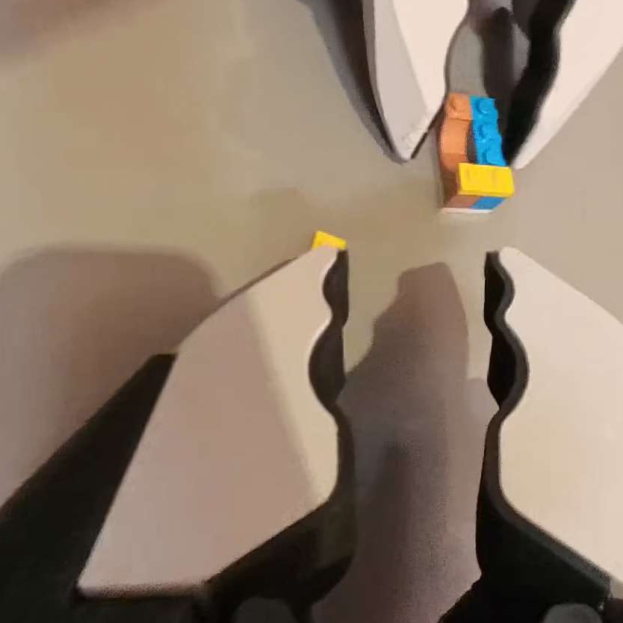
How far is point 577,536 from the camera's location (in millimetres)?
65

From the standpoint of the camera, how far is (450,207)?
6.78 inches

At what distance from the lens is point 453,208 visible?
0.174 metres

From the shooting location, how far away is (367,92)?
17.9 centimetres

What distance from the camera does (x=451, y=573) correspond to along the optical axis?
5.98 inches

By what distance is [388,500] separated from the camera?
153 millimetres

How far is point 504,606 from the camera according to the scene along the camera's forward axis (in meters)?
0.150

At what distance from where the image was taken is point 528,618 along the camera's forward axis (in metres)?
0.149

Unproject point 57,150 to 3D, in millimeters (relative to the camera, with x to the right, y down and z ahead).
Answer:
(-58, -40, 158)

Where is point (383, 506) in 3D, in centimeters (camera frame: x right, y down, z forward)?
(2.1, 4.9, 15.3)

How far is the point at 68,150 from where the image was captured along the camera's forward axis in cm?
15.9
